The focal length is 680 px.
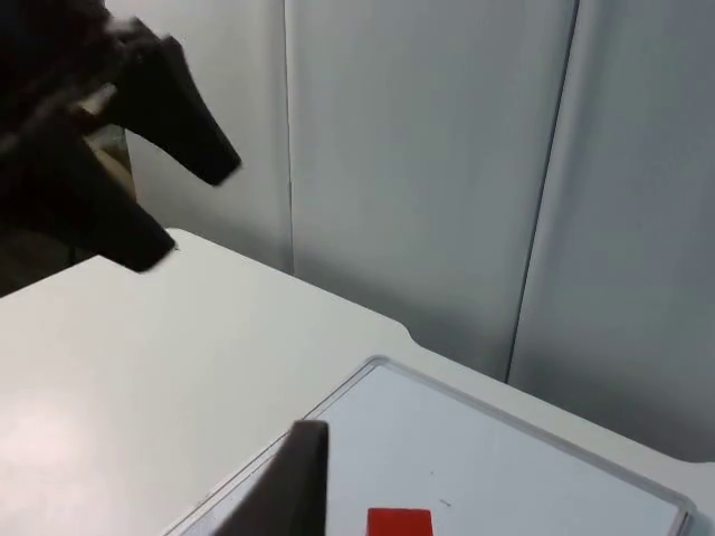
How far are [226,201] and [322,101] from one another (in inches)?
12.02

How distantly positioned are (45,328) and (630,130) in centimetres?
74.9

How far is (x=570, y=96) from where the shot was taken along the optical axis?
27.73 inches

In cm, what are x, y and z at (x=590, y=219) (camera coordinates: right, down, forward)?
(25.5, -7.4, 74.7)

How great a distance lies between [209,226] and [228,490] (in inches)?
24.56

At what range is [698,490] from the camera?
2.332ft

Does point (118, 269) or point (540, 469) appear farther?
point (118, 269)

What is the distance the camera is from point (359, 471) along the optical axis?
0.705 metres

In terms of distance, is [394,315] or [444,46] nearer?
[444,46]

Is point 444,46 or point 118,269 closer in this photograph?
point 444,46

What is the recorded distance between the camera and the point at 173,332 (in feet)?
2.987

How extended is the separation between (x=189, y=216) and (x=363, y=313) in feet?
1.439

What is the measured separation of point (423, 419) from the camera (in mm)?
776

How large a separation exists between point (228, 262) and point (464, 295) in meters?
0.387

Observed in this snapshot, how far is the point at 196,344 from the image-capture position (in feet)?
2.915

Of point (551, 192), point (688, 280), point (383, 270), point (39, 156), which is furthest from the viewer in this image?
point (383, 270)

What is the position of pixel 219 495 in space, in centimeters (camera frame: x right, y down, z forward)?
(-13.6, 20.6, 67.8)

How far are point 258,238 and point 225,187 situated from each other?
10.1cm

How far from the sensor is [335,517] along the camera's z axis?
655 mm

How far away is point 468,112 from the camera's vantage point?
78.5 cm

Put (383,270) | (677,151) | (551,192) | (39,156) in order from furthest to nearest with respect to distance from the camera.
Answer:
(383,270)
(551,192)
(677,151)
(39,156)

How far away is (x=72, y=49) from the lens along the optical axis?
0.920ft

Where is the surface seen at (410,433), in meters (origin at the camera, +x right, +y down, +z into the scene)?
(0.060, 0.163, 0.756)
